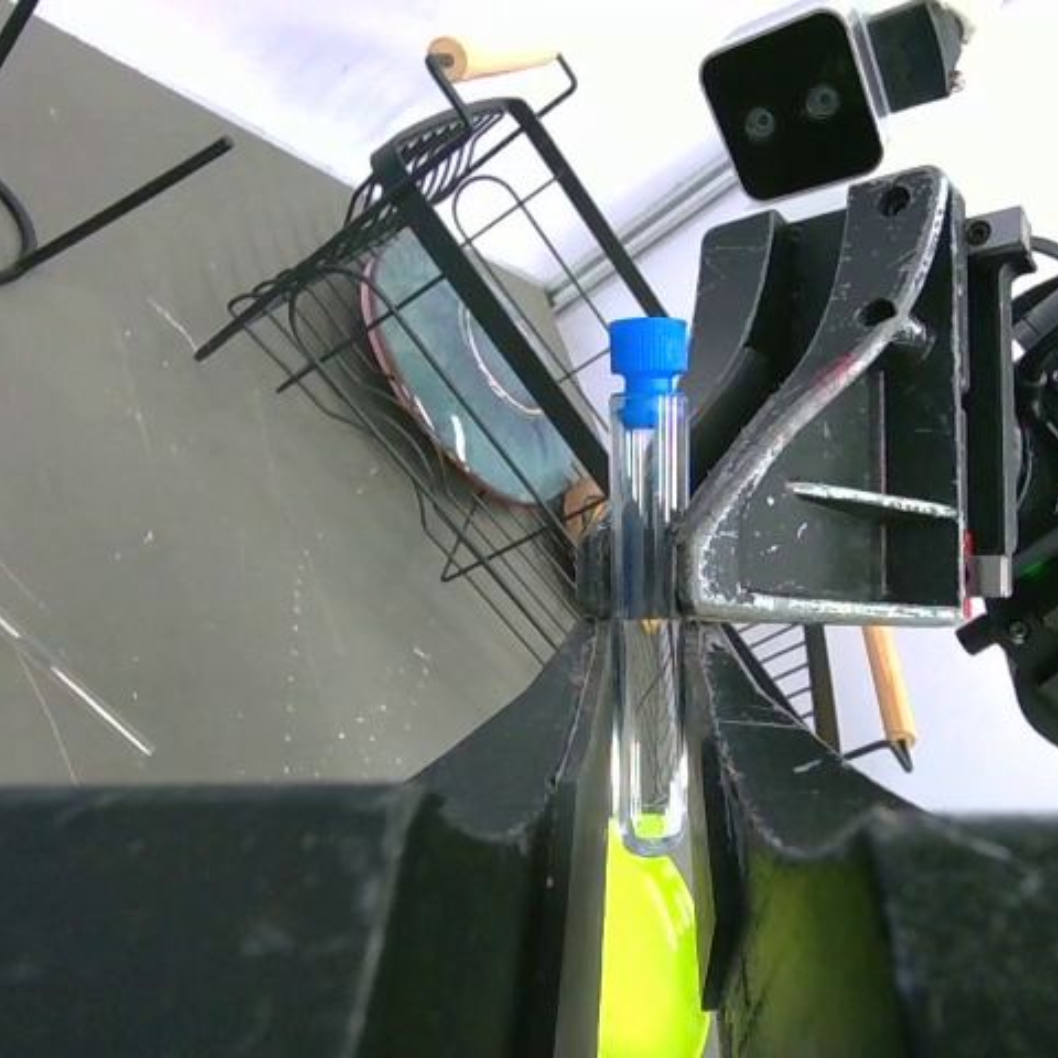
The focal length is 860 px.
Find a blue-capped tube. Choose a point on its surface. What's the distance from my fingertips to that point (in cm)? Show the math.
Where the fingertips would meet: at (649, 641), depth ≈ 14.9 cm
Blue-capped tube: at (649, 347), depth ≈ 13.6 cm
Ahead = object depth − fingertip depth = 13.6 − 14.9 = -1.3 cm
Right of the fingertips ≈ 0.0 cm
Down from the fingertips ≈ -4.8 cm
Straight-line distance = √(ahead² + right² + down²) = √((-1.3)² + 0.0² + (-4.8)²) = 5.0 cm
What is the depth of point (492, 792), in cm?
7.7
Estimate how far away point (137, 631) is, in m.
0.363
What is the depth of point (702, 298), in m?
0.207
